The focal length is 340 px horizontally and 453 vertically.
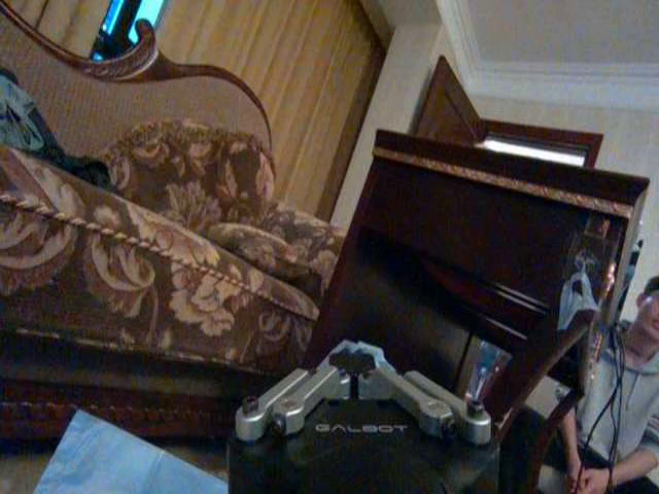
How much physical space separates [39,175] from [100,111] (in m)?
0.901

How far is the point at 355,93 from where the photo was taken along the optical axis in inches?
133.97

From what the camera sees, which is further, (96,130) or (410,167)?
(96,130)

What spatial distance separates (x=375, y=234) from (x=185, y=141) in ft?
3.357

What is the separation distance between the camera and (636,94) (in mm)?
2556

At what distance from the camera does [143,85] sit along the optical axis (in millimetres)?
1481

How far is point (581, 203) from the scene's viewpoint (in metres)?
0.505

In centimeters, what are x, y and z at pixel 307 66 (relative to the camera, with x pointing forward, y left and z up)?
(287.4, 22.7, 119.2)

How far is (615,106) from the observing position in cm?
261.3

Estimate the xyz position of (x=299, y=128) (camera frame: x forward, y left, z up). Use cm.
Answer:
(295.4, 30.6, 81.5)

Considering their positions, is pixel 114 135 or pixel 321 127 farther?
pixel 321 127

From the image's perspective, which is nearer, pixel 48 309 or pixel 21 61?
pixel 48 309

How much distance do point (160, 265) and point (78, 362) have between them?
235 millimetres

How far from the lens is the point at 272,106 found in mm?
2692

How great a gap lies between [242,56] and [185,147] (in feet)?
4.156

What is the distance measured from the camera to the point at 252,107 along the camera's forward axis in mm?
1968

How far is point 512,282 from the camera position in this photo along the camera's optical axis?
1.750 ft

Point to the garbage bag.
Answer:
(113, 462)
